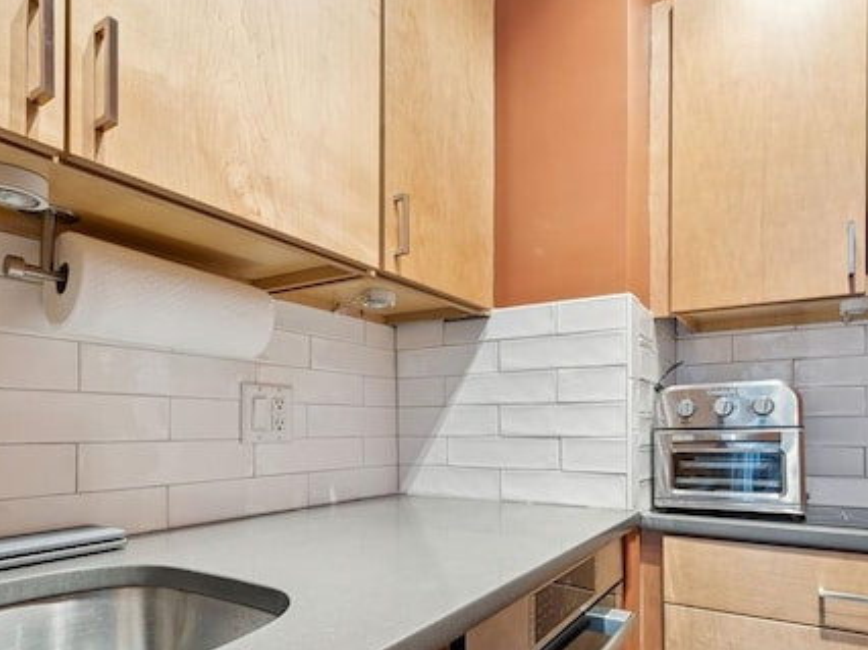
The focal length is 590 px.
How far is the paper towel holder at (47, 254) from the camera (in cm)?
83.0
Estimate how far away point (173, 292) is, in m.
0.892
